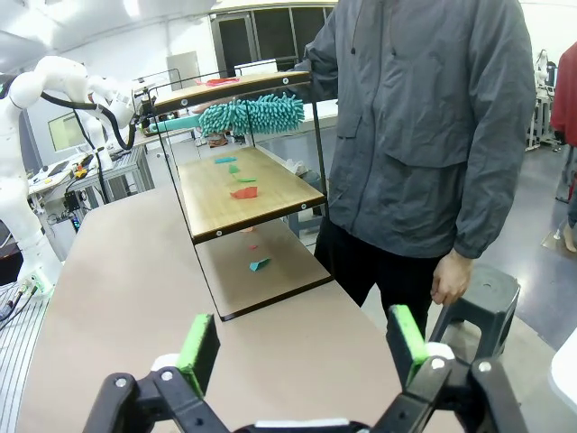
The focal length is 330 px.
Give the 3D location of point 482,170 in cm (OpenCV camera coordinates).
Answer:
(28.9, -8.0, 42.1)

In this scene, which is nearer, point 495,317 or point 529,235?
point 495,317

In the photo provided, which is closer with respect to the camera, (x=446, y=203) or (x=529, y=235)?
(x=446, y=203)

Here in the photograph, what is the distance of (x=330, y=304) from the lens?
507 mm

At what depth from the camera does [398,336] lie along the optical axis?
0.12 metres

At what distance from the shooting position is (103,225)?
92.5 cm

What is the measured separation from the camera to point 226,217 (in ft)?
1.51

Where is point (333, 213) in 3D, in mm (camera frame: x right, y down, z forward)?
(102, -24, 746)

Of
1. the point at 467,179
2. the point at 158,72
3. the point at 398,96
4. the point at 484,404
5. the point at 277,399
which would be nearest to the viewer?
the point at 484,404

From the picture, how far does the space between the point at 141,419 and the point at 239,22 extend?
7.65 meters

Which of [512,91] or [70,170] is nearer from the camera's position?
[512,91]

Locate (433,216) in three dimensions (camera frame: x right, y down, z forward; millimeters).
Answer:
(259, -12, 544)

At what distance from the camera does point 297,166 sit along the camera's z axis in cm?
227.4

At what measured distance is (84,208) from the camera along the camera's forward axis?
221.9 centimetres

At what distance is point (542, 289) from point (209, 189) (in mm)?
1756

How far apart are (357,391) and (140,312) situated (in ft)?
1.33

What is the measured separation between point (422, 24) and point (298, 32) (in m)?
7.80

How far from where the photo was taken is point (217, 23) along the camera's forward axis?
227.99 inches

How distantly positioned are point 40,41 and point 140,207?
5011 millimetres

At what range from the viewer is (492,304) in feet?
3.03

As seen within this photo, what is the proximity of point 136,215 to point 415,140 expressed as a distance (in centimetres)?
83.0

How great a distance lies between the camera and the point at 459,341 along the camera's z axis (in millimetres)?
1199

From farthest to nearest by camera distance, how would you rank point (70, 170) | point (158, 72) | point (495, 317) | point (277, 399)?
point (158, 72)
point (70, 170)
point (495, 317)
point (277, 399)
